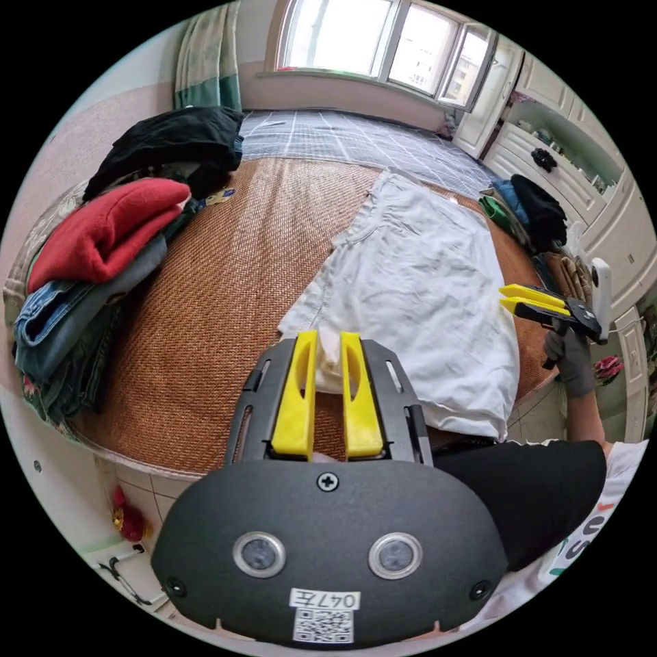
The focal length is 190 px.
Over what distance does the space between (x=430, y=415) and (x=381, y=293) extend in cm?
37.7

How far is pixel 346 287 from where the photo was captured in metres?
0.554

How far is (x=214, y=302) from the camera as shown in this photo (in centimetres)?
48.0

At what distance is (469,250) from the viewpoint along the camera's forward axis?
808 millimetres

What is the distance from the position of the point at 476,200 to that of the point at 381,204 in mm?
1278

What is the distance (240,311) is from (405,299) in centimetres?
49.4

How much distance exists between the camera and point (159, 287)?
46.0cm

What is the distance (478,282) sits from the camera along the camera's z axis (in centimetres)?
71.4

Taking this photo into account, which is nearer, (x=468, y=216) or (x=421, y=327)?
(x=421, y=327)

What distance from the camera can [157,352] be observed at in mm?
396

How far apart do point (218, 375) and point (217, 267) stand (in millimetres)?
337

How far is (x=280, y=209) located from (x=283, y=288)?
0.428 m

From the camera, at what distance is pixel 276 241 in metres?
0.615

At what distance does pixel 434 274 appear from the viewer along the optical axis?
26.62 inches

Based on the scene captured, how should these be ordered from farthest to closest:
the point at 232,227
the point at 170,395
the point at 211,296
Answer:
the point at 232,227, the point at 211,296, the point at 170,395

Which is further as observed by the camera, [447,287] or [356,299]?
[447,287]

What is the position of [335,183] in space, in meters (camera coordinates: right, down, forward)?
(0.028, -0.812, 0.849)

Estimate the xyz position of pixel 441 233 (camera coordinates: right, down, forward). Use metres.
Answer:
(0.570, -0.516, 0.813)

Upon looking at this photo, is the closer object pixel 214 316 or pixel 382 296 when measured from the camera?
pixel 214 316

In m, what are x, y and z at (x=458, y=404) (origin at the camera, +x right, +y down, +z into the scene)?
(0.355, 0.194, 0.446)

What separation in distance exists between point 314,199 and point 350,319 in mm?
632

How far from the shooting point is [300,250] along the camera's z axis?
61.1cm

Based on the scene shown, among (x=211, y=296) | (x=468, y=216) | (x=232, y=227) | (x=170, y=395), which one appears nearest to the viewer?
(x=170, y=395)
